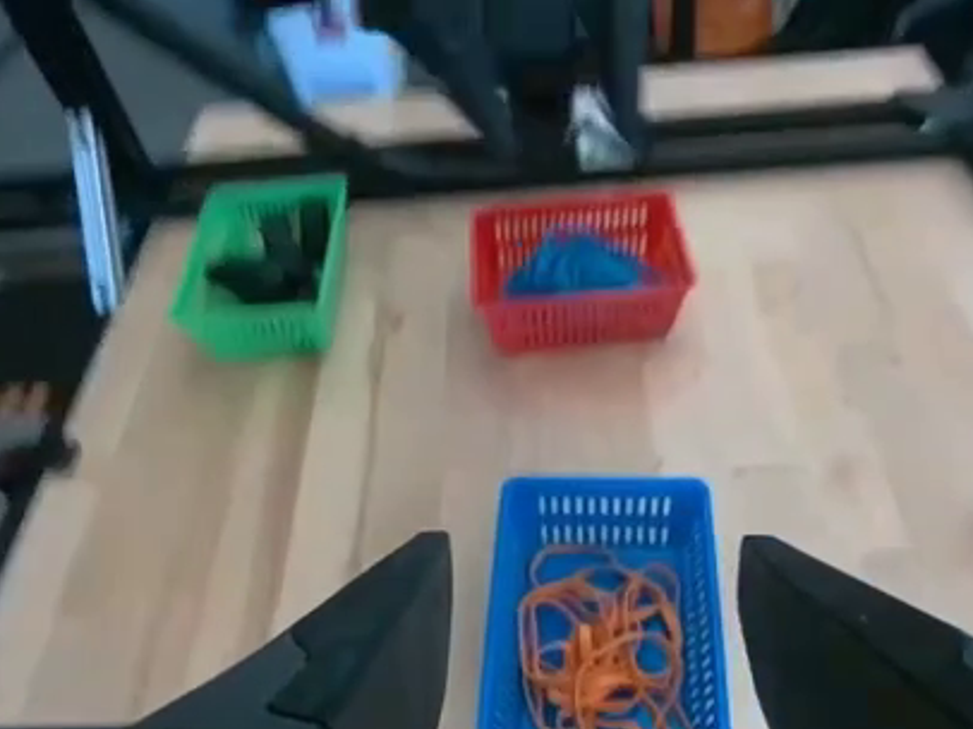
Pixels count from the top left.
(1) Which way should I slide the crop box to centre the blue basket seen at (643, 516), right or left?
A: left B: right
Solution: B
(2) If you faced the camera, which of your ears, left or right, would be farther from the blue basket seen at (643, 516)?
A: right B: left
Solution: A
